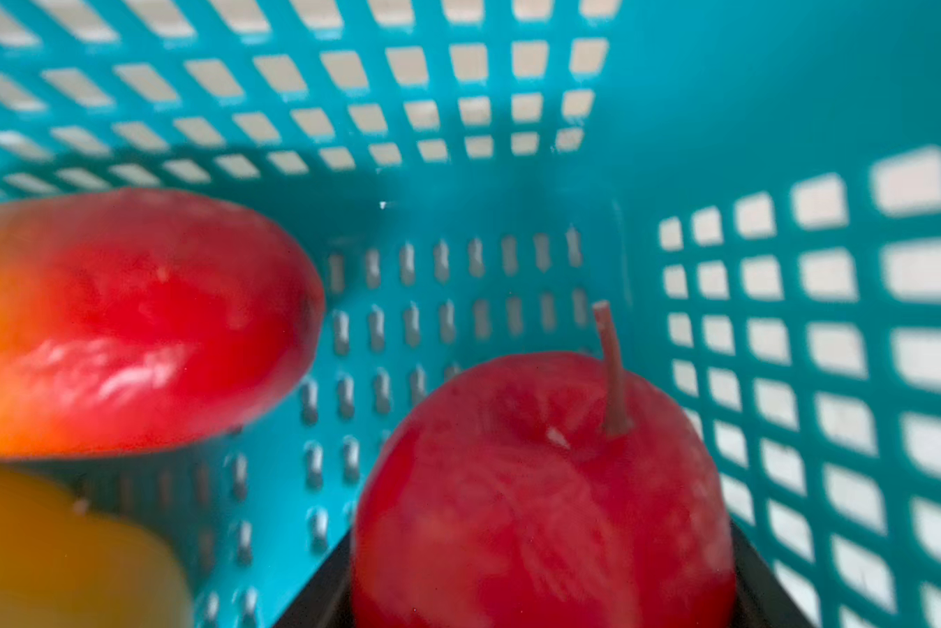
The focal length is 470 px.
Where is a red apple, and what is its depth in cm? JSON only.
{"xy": [543, 546], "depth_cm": 5.8}
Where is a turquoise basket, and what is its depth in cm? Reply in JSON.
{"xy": [901, 144], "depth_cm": 6.1}
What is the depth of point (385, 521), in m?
0.065
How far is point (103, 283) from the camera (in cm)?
7.6
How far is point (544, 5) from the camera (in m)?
0.073
